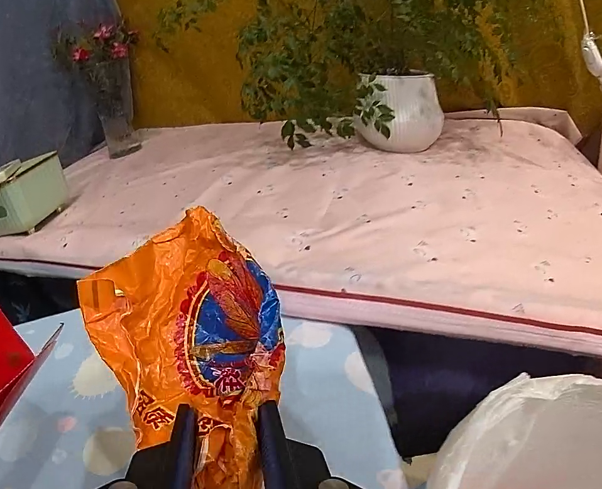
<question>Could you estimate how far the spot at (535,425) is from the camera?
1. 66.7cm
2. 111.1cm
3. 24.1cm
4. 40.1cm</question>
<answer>3</answer>
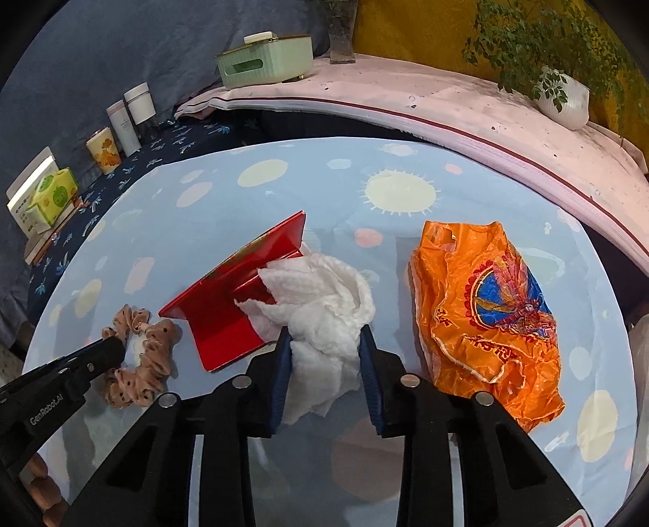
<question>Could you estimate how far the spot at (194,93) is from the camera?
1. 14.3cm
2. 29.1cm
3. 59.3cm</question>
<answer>3</answer>
